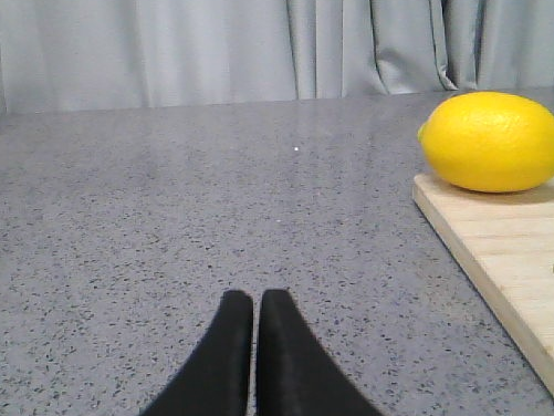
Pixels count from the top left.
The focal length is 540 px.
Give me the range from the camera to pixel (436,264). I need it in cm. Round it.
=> About 32 cm.
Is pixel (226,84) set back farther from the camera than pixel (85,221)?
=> yes
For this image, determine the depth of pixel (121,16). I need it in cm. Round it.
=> About 65 cm.
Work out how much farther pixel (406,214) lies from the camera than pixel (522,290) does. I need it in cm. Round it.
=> 12 cm.
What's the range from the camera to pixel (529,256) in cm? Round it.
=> The depth is 29 cm.
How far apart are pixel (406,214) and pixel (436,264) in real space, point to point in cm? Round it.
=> 7 cm or so.
